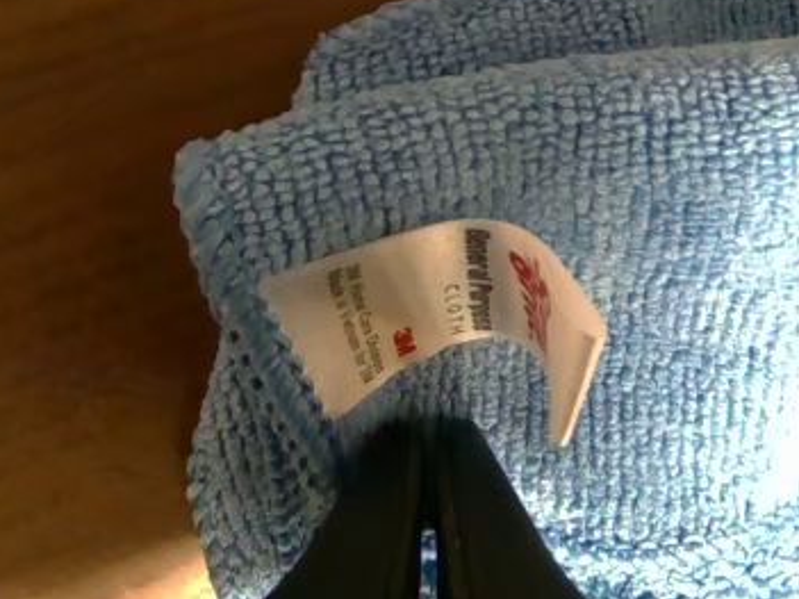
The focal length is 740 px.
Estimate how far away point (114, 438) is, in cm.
8.7
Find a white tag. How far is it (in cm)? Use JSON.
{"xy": [454, 283], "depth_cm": 9.6}
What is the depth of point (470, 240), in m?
0.095
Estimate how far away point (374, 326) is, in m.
0.094
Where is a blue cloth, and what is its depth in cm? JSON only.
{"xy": [793, 101], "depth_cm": 9.7}
